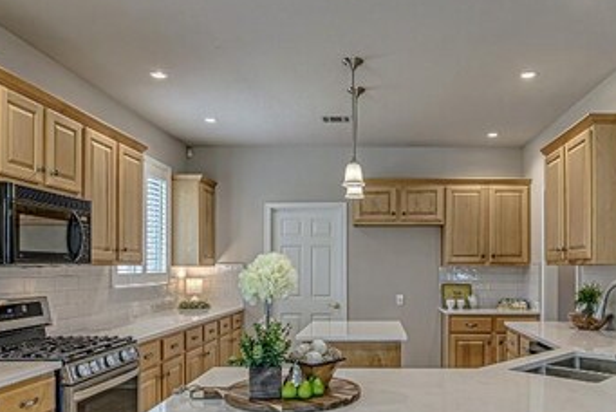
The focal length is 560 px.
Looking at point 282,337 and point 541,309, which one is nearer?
point 282,337

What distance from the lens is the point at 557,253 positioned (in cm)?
421

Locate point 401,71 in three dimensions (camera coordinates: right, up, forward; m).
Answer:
(0.68, 0.94, 4.09)

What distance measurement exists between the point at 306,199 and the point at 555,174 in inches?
120

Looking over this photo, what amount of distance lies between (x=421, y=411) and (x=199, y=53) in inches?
116

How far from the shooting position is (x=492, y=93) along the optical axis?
4.51 m

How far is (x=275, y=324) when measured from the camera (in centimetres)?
178

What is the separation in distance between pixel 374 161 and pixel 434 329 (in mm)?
2075

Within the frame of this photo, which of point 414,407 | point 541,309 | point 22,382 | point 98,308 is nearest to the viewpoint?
point 414,407

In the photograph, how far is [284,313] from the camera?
6.50m

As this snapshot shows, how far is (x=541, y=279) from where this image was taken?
18.6 feet

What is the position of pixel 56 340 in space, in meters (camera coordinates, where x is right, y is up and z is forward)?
(-1.49, -0.82, 3.54)

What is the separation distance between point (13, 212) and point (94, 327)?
1.72m

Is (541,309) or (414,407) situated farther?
(541,309)

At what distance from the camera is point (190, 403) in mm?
1875

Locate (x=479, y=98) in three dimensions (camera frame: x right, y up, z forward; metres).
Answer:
(1.43, 0.88, 4.67)

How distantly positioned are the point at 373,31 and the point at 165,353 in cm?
272

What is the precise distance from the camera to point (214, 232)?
6.69 m

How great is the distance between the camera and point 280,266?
6.13 feet

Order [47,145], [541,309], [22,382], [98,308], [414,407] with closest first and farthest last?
[414,407]
[22,382]
[47,145]
[98,308]
[541,309]

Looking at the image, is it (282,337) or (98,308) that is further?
(98,308)

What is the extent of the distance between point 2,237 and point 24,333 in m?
0.82

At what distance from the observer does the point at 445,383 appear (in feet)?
6.74
